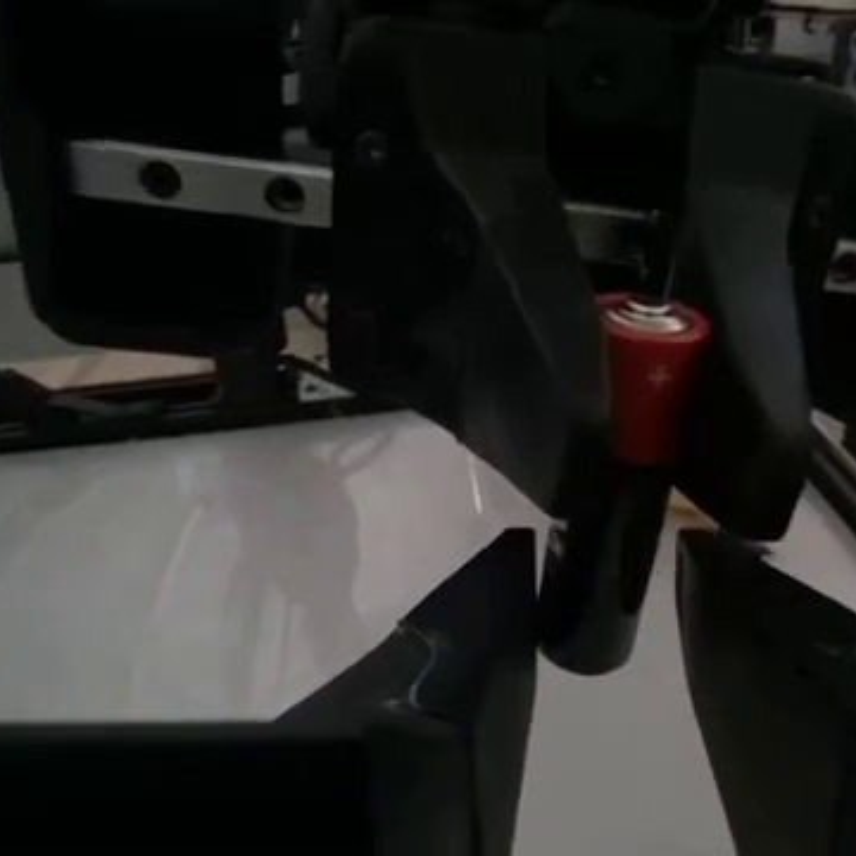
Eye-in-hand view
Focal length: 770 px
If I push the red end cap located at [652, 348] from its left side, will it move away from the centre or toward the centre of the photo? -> away from the centre
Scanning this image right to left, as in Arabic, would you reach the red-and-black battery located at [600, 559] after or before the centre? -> before
